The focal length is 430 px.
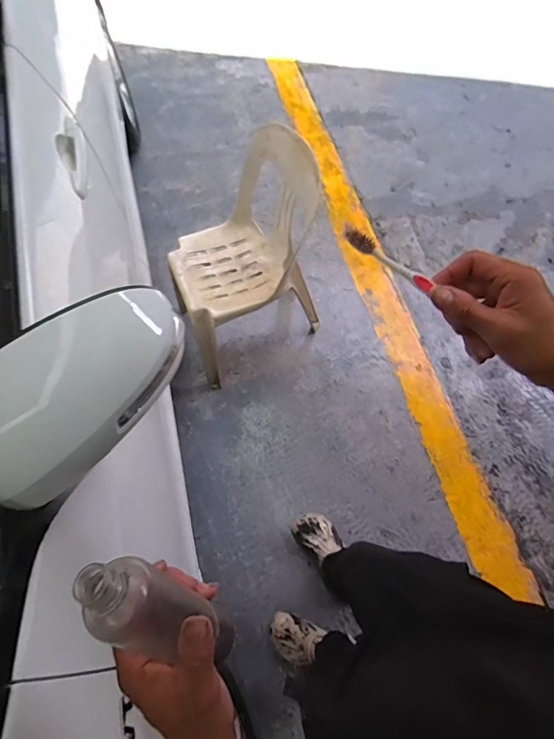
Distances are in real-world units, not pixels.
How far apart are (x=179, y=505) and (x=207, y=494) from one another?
0.505 m

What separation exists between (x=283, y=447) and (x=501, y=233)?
5.077ft

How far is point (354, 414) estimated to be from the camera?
5.663ft

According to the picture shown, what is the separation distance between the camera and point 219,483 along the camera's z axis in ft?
5.305

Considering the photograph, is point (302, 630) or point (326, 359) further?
point (326, 359)

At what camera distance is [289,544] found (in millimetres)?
1507

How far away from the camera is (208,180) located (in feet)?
7.690

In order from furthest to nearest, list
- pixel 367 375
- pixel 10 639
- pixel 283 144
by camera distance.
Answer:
pixel 367 375 > pixel 283 144 > pixel 10 639

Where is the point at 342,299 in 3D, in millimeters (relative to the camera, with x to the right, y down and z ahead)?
(300, -320, 1956)

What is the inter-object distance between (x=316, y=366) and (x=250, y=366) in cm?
28.3

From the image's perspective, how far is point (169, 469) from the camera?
107.9 centimetres

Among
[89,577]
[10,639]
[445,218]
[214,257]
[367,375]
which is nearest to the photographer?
[89,577]

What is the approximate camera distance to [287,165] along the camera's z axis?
1268 mm

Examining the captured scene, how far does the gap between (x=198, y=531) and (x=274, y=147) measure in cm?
129.3

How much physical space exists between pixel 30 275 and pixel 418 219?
1964mm

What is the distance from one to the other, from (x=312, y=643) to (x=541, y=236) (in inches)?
80.75

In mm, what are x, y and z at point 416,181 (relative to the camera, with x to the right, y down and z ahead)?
(769, -1039, 2360)

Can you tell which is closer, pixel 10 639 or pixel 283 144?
pixel 10 639

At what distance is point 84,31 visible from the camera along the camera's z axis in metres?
1.687

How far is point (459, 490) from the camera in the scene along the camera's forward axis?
157.0 cm

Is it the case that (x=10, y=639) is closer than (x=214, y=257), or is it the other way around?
(x=10, y=639)

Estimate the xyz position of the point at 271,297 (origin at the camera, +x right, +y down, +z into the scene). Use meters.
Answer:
(-0.020, -0.245, 1.449)

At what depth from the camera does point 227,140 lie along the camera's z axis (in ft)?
8.406
